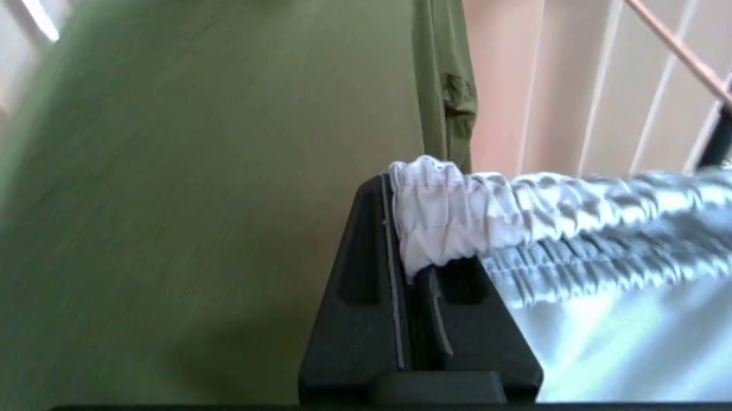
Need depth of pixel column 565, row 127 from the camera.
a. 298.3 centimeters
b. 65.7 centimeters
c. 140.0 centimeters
b
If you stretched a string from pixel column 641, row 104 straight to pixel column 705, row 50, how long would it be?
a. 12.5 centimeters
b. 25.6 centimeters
a
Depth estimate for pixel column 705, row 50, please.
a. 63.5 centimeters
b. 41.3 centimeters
a
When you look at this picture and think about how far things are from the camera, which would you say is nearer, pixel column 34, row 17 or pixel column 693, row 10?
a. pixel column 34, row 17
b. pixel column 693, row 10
a
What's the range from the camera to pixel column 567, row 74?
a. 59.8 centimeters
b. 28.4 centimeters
a
